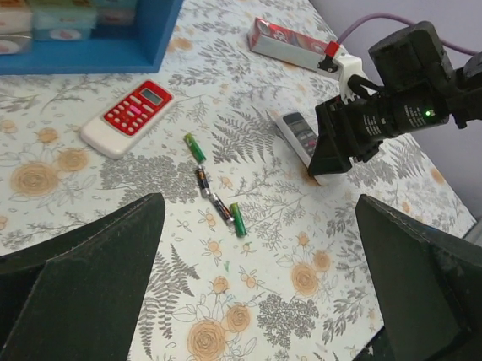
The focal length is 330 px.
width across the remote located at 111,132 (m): 0.053
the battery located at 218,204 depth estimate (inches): 16.2
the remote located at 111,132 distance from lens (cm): 38.1
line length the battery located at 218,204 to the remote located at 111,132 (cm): 15.0
